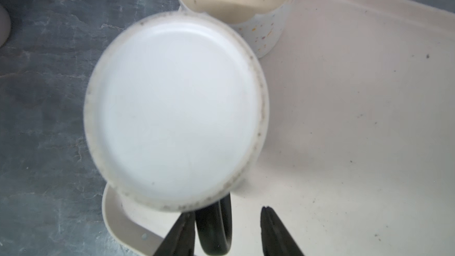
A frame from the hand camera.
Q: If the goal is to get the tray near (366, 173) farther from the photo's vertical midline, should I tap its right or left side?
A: left
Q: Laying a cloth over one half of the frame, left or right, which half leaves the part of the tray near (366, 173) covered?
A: right
